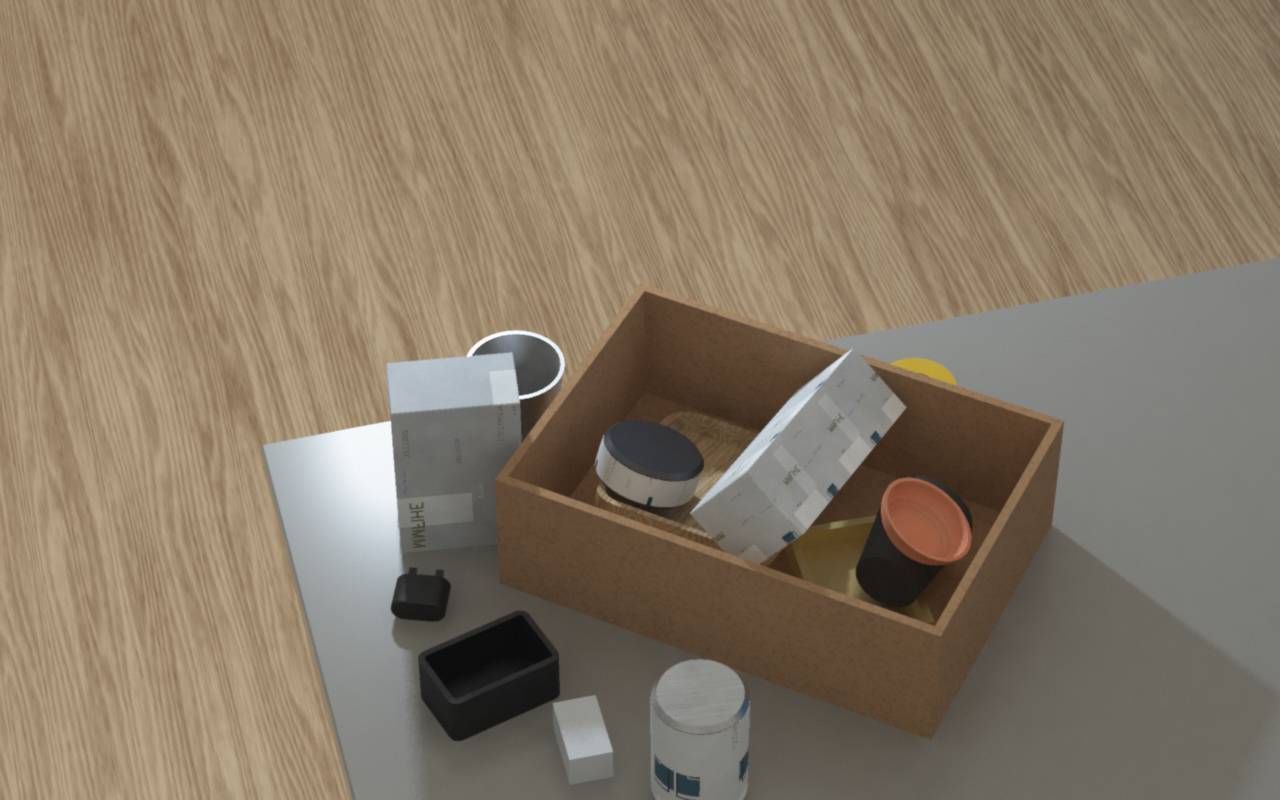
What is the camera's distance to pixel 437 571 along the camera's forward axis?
2670 mm

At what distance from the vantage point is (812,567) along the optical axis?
2.682 m

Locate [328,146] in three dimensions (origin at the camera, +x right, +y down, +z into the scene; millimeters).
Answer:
(-433, -352, 4563)

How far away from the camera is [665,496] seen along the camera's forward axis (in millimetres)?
2634

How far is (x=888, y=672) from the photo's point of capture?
2527mm

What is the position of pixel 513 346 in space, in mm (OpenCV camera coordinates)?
(-106, -45, 2761)

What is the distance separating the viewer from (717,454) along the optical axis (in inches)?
108.72

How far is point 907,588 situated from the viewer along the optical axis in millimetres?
2605

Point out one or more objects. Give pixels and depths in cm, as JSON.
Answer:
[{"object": "box", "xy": [451, 446], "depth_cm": 262.6}]

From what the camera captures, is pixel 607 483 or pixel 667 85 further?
pixel 667 85

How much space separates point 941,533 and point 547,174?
1.987 m

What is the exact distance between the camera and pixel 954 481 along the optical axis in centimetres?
273.3

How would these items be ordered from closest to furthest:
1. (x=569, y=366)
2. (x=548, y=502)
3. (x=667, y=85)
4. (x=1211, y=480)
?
(x=548, y=502) → (x=1211, y=480) → (x=569, y=366) → (x=667, y=85)

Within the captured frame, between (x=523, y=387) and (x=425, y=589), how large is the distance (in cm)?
22.9

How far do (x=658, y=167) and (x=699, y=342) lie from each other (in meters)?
1.783

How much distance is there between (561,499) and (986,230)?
1948mm

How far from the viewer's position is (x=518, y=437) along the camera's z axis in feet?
8.622
